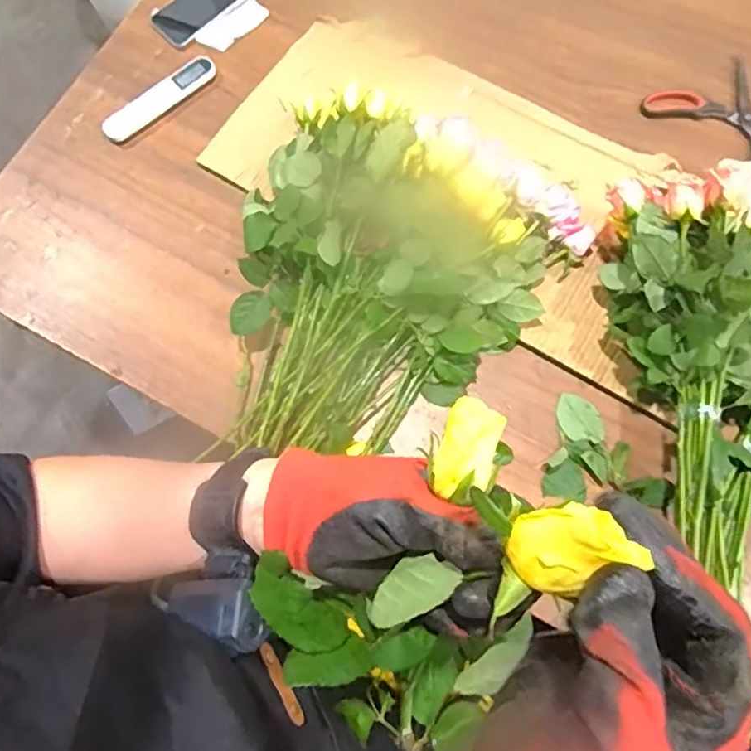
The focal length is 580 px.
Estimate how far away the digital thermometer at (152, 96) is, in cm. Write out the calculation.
Edges: (106, 137), (213, 61)
Actual size ≈ 17.3 cm
Size in pixels = √((213 - 106)² + (137 - 61)²) = 131 px
Depth = focal length · actual size / size in pixels = 580 · 17.3 / 131 = 76.6 cm
